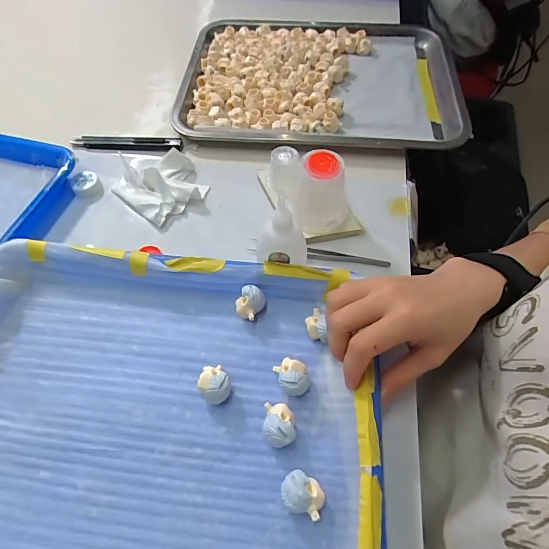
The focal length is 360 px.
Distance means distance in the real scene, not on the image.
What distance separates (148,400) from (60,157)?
0.286 metres

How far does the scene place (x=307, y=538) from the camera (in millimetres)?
235

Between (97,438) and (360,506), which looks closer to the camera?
(360,506)

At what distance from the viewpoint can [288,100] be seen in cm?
44.5

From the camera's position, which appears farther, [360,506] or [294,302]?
[294,302]

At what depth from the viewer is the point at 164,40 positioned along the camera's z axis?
70.4cm

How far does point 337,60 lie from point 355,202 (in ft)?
0.761

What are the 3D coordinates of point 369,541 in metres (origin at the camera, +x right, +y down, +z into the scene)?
(0.057, 0.159, 0.214)

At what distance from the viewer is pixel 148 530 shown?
23.9 cm

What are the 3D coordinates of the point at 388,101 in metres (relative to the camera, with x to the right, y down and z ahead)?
(0.150, -0.227, 0.471)

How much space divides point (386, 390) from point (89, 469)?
0.220 meters

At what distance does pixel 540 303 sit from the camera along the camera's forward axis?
0.242 metres

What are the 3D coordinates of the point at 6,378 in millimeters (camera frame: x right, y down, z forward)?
(-218, 85, 293)

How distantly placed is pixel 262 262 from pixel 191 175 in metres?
0.161

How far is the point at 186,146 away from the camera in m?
0.431

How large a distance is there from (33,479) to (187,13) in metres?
0.718

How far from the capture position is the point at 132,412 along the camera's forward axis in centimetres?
27.3

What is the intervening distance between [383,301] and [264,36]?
457mm

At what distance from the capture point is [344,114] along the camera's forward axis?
1.473ft

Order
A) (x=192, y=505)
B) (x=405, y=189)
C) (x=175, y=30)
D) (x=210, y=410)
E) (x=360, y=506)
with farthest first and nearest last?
(x=175, y=30)
(x=405, y=189)
(x=210, y=410)
(x=192, y=505)
(x=360, y=506)

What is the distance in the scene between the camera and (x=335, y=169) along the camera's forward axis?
31.0 centimetres

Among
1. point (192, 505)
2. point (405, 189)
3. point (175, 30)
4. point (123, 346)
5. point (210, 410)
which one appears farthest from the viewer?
point (175, 30)

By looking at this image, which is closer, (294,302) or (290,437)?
(290,437)
